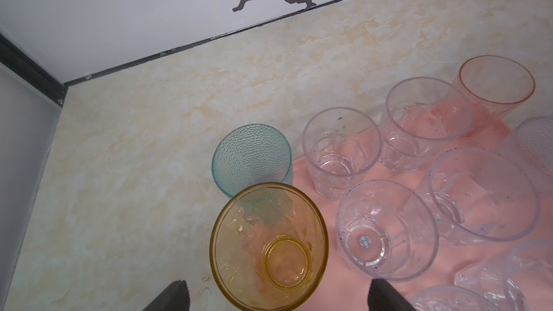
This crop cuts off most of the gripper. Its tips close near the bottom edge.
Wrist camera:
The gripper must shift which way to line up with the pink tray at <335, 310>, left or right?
right
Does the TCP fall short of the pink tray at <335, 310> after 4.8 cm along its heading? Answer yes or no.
Yes
